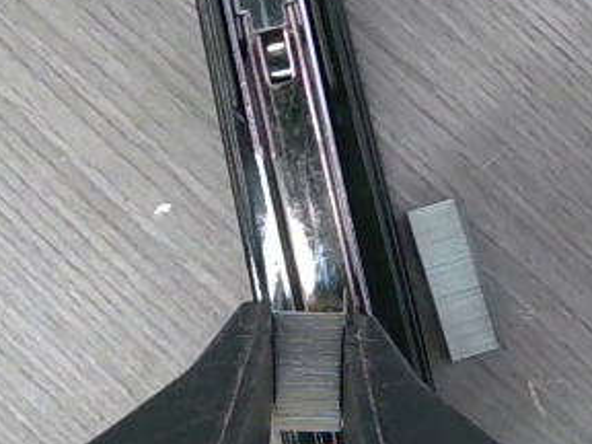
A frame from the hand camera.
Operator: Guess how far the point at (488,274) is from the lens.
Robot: 7.2 inches
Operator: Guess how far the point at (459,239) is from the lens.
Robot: 7.2 inches
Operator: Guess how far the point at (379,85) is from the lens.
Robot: 7.3 inches
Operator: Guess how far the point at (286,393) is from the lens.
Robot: 5.7 inches
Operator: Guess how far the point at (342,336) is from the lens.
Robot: 5.7 inches
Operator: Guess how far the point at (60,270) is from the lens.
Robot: 7.5 inches
